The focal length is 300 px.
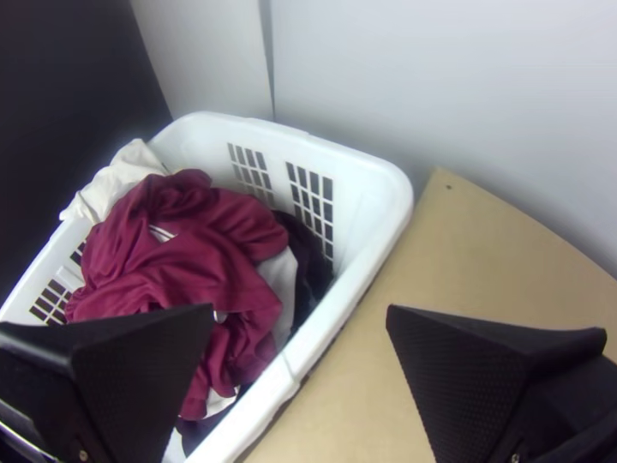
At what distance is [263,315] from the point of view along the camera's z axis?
295mm

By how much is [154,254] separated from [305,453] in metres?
0.239

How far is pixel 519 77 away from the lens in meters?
0.281

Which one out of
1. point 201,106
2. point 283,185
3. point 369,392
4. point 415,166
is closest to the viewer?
point 369,392

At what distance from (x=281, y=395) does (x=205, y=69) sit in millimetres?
778

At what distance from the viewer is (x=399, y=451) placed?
0.582 feet

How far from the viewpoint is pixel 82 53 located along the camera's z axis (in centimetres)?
56.9

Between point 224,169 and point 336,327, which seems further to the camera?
point 224,169

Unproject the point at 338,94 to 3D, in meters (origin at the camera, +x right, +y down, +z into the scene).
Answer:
(0.056, -0.253, 0.506)

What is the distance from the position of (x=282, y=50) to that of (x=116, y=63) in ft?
2.050

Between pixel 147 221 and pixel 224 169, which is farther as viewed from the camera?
pixel 224 169

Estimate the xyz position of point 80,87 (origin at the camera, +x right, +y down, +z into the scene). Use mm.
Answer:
(-697, -453, 625)

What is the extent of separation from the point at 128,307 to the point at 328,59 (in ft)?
1.594

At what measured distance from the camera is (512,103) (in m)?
0.315

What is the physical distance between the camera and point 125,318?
2.55 inches

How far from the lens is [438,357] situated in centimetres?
7.3

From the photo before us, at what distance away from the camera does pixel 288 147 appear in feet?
1.221

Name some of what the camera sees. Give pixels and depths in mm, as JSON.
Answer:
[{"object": "basket", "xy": [371, 206], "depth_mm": 328}, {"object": "maroon garment", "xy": [182, 256], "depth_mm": 288}]
